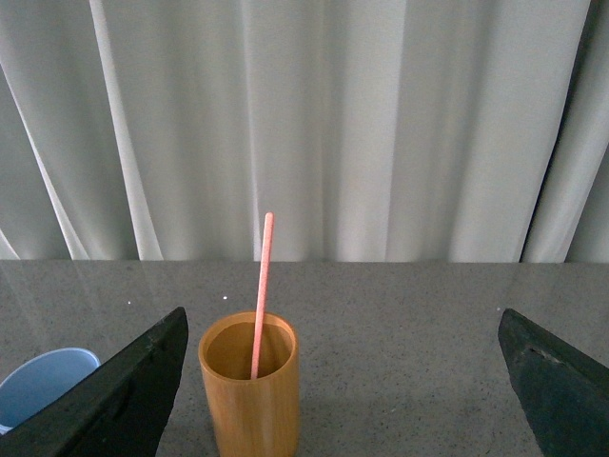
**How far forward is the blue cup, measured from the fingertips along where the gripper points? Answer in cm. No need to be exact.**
Around 15 cm forward.

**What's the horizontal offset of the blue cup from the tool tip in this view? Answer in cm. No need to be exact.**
23 cm left, more or less.

